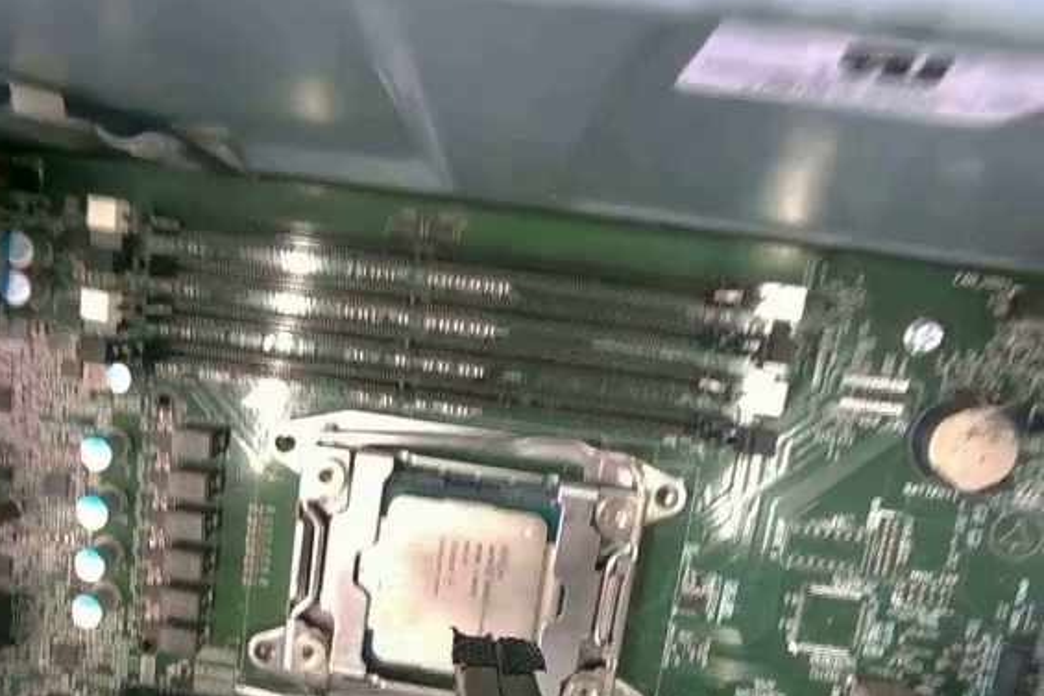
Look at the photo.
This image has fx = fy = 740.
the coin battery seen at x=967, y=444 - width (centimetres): 2.1
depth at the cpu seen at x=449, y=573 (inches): 7.0
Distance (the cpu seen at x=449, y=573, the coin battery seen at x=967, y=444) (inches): 4.9
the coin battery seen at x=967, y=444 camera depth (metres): 0.168
